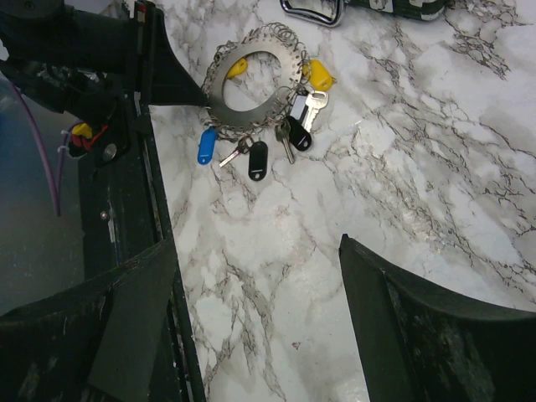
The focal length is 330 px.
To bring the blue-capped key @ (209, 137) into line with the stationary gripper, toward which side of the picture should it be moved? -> right
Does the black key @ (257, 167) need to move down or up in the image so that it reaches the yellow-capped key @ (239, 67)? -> up
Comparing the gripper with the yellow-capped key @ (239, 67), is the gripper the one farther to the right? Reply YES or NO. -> YES
